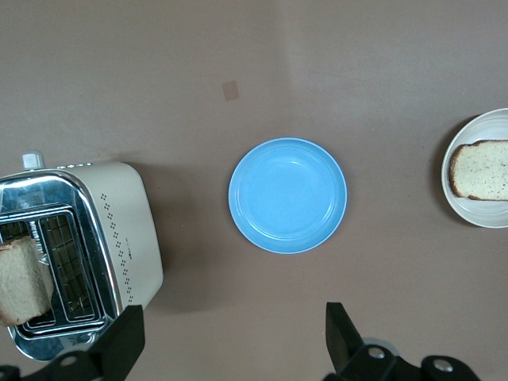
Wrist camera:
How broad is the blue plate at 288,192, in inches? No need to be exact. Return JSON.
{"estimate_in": 8}
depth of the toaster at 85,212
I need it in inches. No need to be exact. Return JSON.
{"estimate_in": 14}
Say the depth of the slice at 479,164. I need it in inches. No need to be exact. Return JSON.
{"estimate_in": 20}
